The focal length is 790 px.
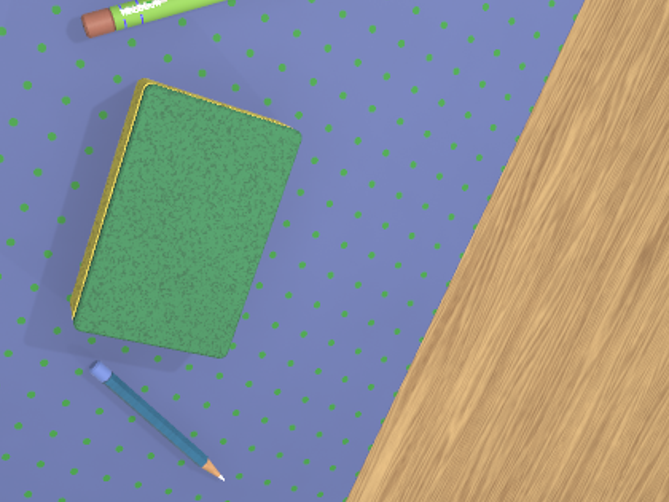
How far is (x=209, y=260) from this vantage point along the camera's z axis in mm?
350

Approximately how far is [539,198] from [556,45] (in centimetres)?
107.5

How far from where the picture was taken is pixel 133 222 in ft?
1.088

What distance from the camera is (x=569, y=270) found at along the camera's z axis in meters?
1.539

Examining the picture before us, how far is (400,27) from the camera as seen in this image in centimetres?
38.1

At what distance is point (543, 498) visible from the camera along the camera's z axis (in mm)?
1700

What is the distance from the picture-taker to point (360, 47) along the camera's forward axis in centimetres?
37.7

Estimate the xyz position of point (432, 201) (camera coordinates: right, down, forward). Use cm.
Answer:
(5.1, -2.6, 41.8)

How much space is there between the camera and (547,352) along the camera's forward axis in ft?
5.189

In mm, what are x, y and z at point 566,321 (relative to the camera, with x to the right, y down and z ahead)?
(446, 134, 1575)

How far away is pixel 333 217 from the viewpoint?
399mm
